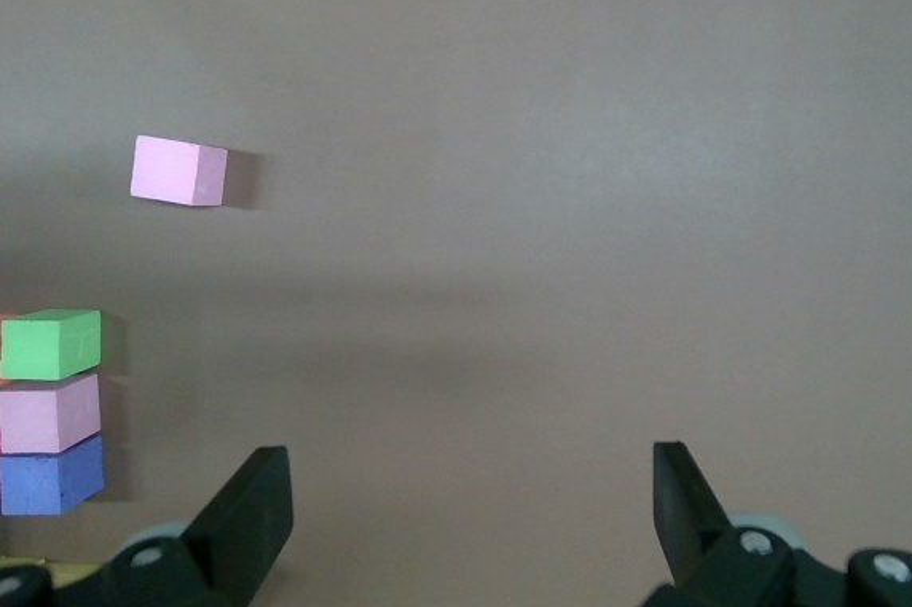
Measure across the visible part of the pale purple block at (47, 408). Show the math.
Real span ≈ 7.1 cm
Opposite edges: (45, 381), (52, 452)
Span in the image = √((52 - 45)² + (452 - 381)²) = 71 px
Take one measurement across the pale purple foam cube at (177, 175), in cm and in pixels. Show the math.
Real span ≈ 6.0 cm
Opposite edges: (174, 203), (183, 141)
Span in the image = √((183 - 174)² + (203 - 141)²) = 63 px
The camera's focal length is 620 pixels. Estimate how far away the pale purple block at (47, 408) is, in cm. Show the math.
Distance = focal length · real span / span in the image = 620 · 7.1 / 71 = 62.0 cm
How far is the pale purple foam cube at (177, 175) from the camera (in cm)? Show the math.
Distance = focal length · real span / span in the image = 620 · 6.0 / 63 = 59.0 cm
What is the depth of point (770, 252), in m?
0.635
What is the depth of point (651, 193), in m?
0.637
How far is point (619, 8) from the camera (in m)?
0.631
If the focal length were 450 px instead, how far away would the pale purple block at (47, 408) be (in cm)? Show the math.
Distance = focal length · real span / span in the image = 450 · 7.1 / 71 = 45.0 cm
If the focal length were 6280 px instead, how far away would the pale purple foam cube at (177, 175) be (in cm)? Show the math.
Distance = focal length · real span / span in the image = 6280 · 6.0 / 63 = 598.1 cm
